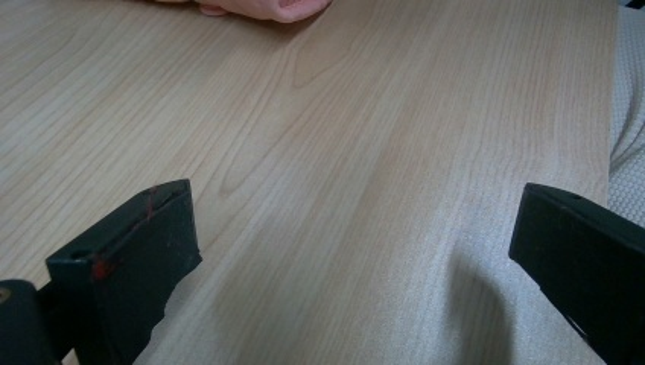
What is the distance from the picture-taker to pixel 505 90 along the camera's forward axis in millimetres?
146

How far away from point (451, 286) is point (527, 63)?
117 mm

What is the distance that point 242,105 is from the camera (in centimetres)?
14.7

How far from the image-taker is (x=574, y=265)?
70mm

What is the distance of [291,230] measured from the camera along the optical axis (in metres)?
0.116

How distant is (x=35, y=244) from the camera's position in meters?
0.117

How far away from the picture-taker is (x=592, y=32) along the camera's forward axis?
0.537 ft

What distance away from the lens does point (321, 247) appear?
0.370 ft

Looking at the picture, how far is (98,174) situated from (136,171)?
0.61 inches

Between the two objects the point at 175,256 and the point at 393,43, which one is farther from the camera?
the point at 393,43

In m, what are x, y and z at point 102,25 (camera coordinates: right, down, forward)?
(-0.123, -0.088, 0.183)

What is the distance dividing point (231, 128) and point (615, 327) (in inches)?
5.22

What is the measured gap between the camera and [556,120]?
0.449ft

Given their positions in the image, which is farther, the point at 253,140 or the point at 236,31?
the point at 236,31

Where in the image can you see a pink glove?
(262,6)

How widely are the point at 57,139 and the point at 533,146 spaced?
0.654ft

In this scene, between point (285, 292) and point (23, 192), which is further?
point (23, 192)

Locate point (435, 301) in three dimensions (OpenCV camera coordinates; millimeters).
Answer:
(35, 37, 103)
